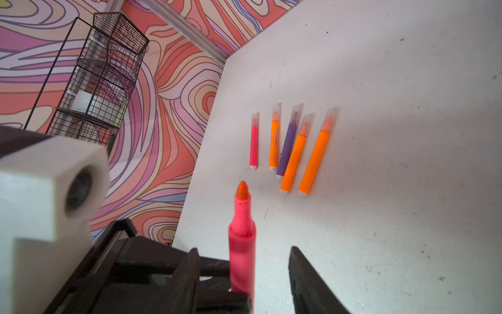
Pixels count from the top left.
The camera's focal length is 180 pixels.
> With the gripper at the image centre, which of its sides is less likely to bump the translucent pen cap at pixel 332,113, left or right?
Left.
> If the arm jogs its gripper a bit to the left in the camera image, does that move it away from or toward the purple pen at pixel 297,109?
Away from.
